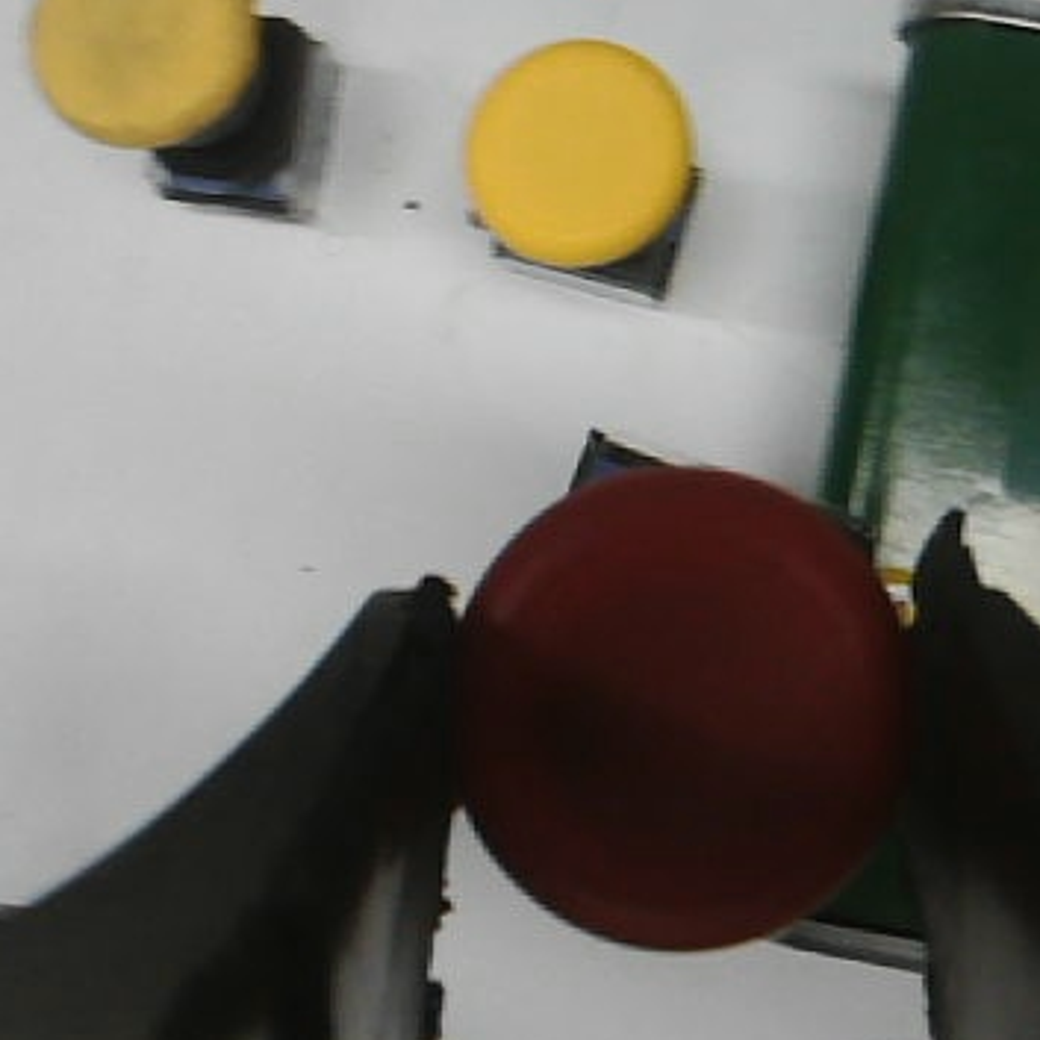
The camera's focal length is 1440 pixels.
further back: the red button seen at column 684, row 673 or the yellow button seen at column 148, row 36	the yellow button
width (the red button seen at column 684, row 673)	3.6 cm
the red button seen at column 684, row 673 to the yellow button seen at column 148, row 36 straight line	17.2 cm
